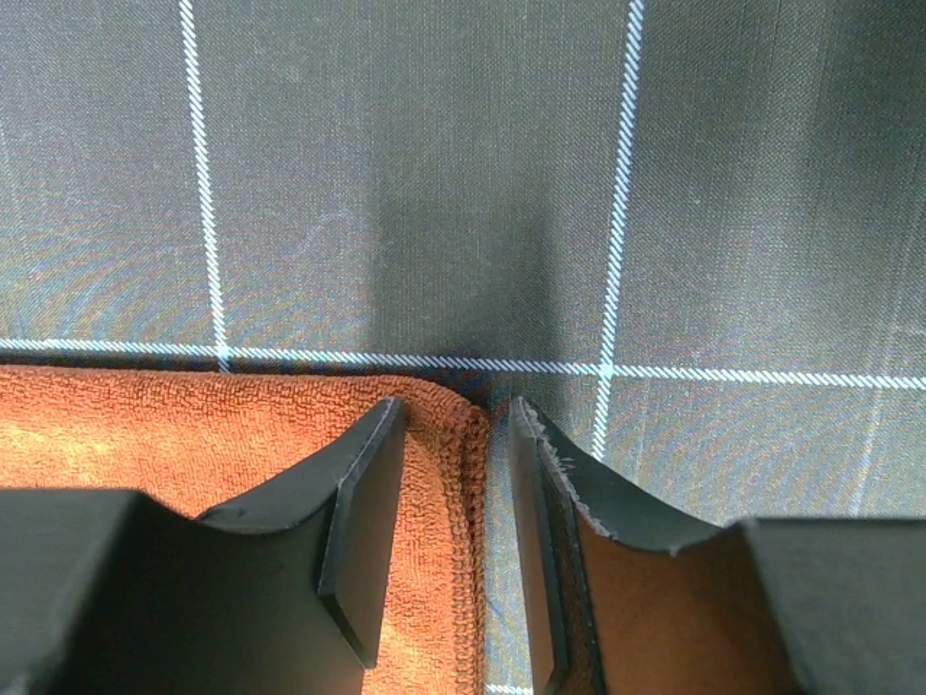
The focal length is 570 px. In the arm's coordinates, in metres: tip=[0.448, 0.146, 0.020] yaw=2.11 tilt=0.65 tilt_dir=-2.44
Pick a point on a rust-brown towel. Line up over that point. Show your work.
Rust-brown towel: pixel (194, 440)
Where the gripper would land: (454, 415)
Offset right in the picture ≈ -0.073 m
Offset up in the picture ≈ -0.010 m
Picture right, in the arm's axes = (cos(yaw), sin(yaw)) = (cos(2.11), sin(2.11)) = (-0.513, 0.858)
Picture up, in the arm's axes = (-sin(yaw), cos(yaw)) = (-0.858, -0.513)
Move = offset right × picture right + offset up × picture up = -0.073 × (-0.513, 0.858) + (-0.010) × (-0.858, -0.513) = (0.046, -0.058) m
New position = tip + move = (0.448, 0.146) + (0.046, -0.058) = (0.494, 0.088) m
Length of the move = √(0.046² + (-0.058)²) = 0.074 m
Lined up before the move (within 0.02 m)? 0.074 ≥ 0.02, so no
